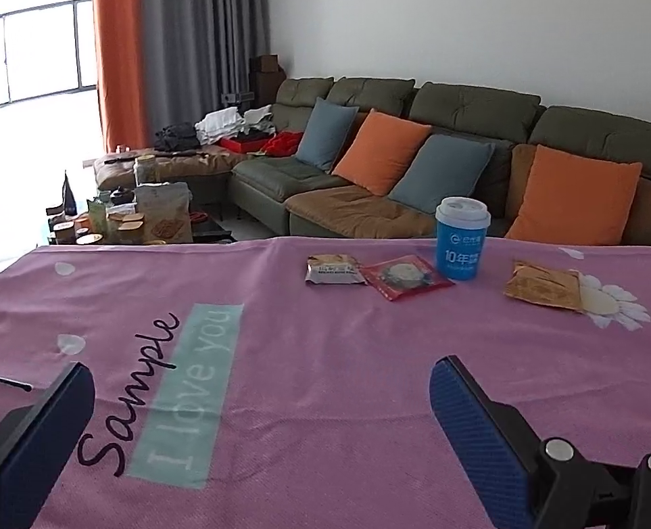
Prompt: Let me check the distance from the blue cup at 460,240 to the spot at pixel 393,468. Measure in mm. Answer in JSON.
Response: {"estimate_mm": 257}

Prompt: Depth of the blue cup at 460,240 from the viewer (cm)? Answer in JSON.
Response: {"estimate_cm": 40.9}

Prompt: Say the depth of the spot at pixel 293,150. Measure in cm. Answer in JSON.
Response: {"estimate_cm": 250.2}

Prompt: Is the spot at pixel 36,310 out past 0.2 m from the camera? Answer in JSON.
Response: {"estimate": true}

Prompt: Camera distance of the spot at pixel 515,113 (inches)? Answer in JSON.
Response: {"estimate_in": 59.1}

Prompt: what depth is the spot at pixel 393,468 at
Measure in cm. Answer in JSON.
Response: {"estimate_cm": 21.5}

